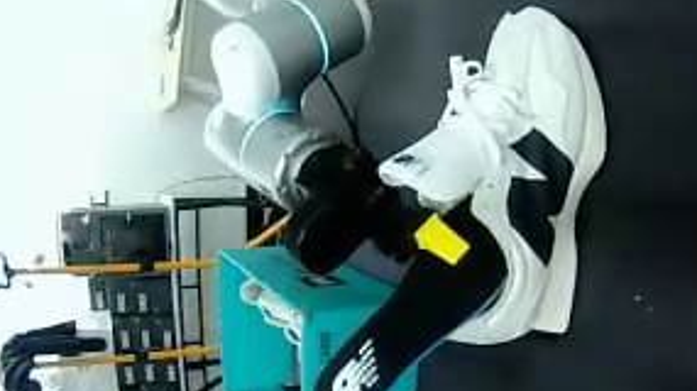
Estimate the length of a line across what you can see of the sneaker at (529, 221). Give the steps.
True span ≈ 23.5 cm
Opposite edges: (459, 60), (569, 311)
Span in pixels = √((569 - 459)² + (311 - 60)²) = 274 px
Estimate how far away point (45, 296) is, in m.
2.748
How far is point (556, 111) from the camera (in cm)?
39.4
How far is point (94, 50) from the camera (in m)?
2.692
